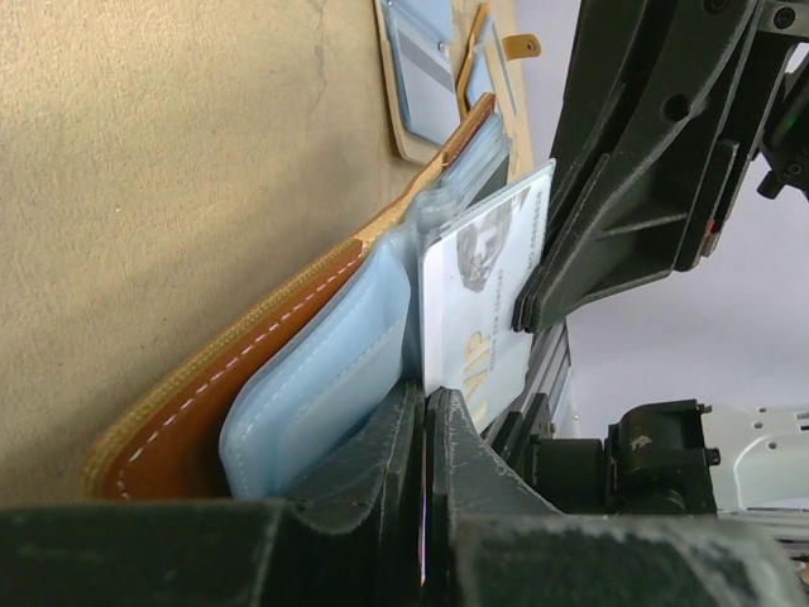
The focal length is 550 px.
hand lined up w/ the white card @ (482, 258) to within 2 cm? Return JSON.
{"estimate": false}

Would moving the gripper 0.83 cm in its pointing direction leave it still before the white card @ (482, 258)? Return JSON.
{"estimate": true}

